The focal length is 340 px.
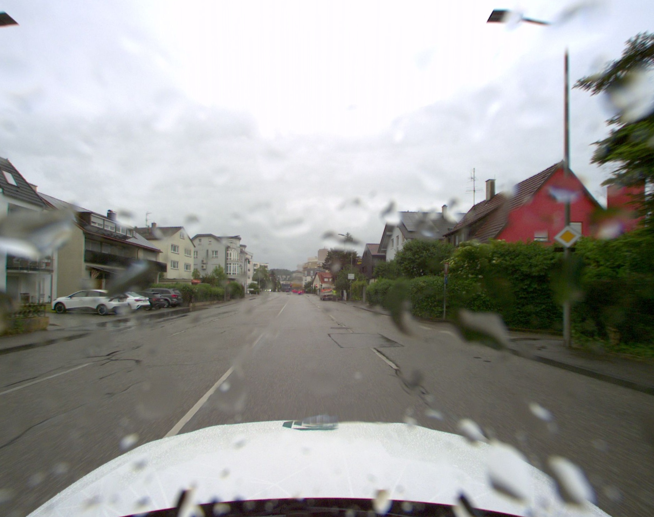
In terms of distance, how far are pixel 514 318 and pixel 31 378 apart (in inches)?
761

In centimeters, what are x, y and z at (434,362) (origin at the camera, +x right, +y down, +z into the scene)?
(225, 219, 715)

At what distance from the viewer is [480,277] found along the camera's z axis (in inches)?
751

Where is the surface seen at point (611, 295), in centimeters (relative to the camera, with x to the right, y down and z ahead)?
(643, 87, 810)

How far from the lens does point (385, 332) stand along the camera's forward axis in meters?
12.3

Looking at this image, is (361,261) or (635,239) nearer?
(635,239)

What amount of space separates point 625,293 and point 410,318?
1140cm

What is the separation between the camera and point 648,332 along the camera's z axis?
747 cm

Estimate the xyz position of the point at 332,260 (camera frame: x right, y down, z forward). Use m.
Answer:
(0.95, 0.54, 75.16)

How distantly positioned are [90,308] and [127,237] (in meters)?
25.8

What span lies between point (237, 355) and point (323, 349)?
87.3 inches

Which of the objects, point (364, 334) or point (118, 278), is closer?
point (364, 334)

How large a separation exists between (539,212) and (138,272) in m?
41.3

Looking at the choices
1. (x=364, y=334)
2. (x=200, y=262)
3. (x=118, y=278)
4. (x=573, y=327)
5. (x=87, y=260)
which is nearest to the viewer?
(x=573, y=327)

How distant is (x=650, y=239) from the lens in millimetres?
6570

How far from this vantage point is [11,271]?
2495 cm

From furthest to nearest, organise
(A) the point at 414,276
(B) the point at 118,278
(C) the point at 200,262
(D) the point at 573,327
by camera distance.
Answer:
(C) the point at 200,262, (B) the point at 118,278, (A) the point at 414,276, (D) the point at 573,327

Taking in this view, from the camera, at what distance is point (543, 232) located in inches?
905

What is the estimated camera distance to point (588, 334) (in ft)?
29.3

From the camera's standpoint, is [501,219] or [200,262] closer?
[501,219]

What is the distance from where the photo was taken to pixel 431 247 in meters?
21.7

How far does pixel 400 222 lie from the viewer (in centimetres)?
3981

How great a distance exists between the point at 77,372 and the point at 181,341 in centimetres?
393
